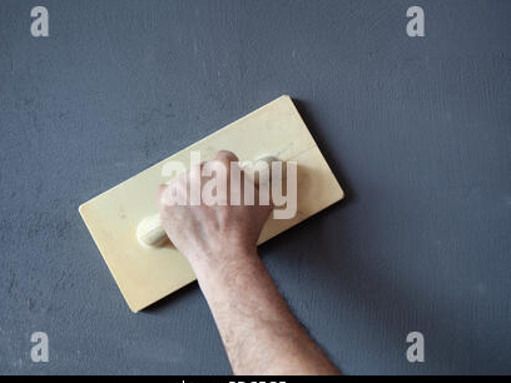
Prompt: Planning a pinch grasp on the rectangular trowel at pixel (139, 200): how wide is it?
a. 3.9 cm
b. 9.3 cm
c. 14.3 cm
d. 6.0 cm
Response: c. 14.3 cm

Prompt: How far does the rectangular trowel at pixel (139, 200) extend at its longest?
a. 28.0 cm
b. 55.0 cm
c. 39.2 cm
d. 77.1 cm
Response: a. 28.0 cm

